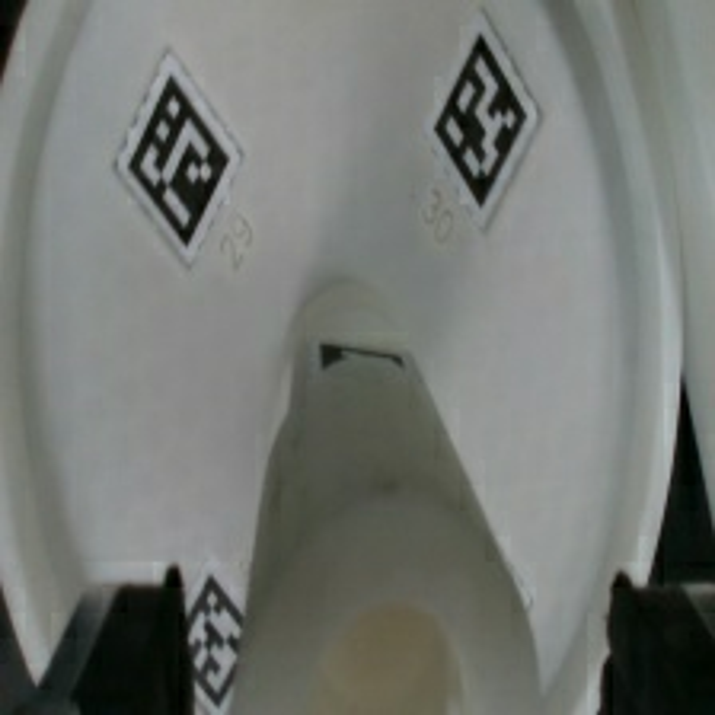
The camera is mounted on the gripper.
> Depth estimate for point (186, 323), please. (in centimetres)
15.3 cm
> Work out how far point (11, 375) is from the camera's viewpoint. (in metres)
0.141 m
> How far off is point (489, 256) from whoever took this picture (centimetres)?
16.0 cm
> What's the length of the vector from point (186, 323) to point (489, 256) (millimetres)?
94 mm
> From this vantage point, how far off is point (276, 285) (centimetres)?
15.4 cm
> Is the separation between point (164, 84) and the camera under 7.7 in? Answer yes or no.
Yes
